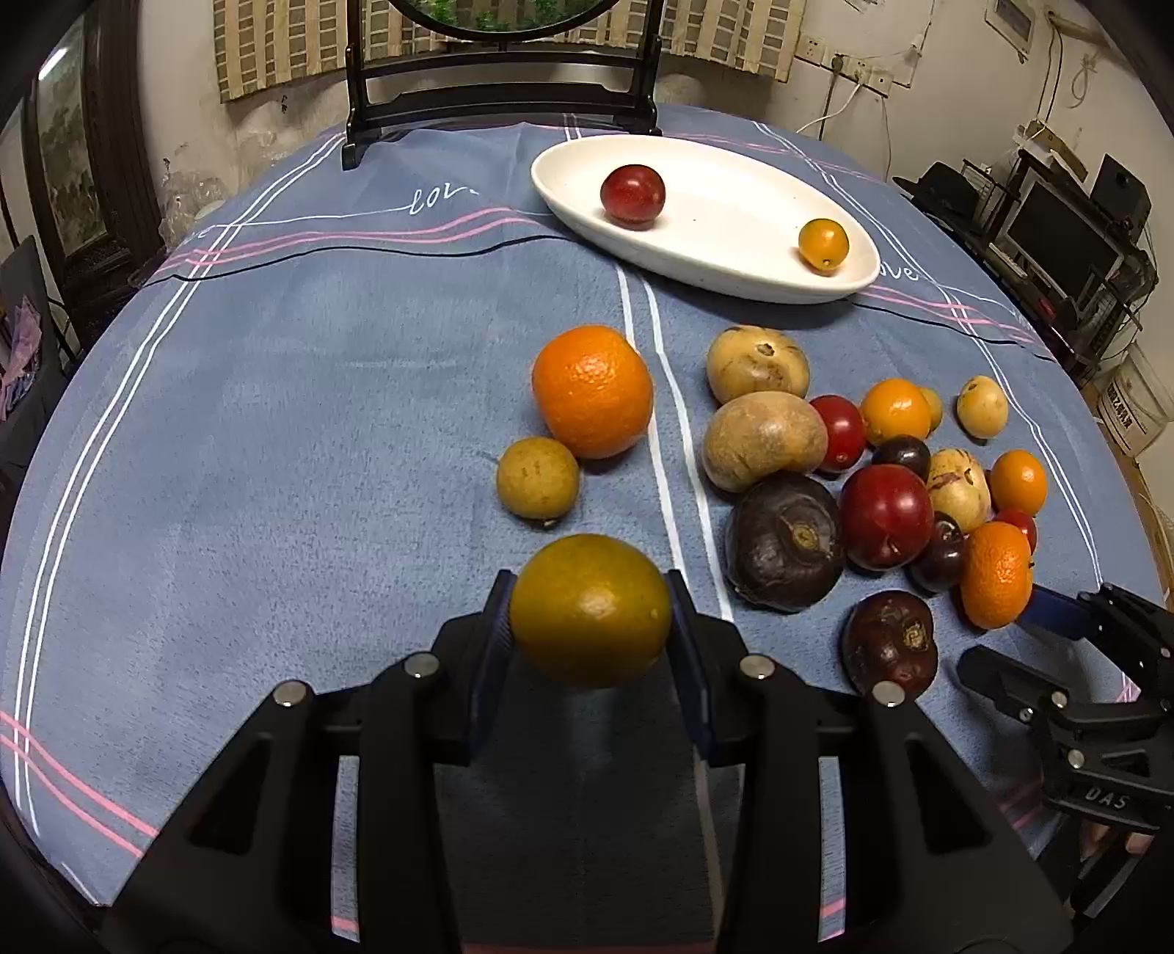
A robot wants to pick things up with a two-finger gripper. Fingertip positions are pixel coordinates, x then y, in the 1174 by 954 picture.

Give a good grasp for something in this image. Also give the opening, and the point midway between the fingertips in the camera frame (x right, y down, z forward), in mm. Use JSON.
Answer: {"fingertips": [[467, 492], [609, 492]], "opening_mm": 47, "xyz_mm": [-16, 9, 147]}

